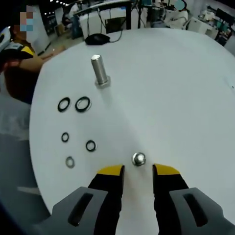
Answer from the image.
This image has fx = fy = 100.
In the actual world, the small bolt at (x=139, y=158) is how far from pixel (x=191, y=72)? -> About 24.6 cm apart.
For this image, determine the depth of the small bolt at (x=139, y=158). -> 13.6 cm or so.
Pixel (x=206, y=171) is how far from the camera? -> It's 10.4 cm away.
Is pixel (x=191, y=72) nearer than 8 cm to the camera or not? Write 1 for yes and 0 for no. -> 0
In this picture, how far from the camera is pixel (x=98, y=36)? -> Pixel (x=98, y=36) sits about 30.2 cm away.
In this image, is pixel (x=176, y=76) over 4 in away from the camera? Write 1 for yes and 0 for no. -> 1
